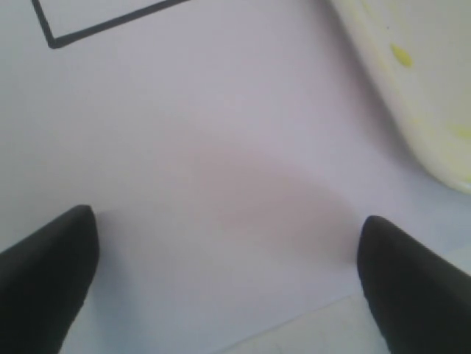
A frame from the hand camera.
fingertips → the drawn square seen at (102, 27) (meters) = 0.095
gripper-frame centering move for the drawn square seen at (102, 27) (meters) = 0.048 to the left, then 0.071 up
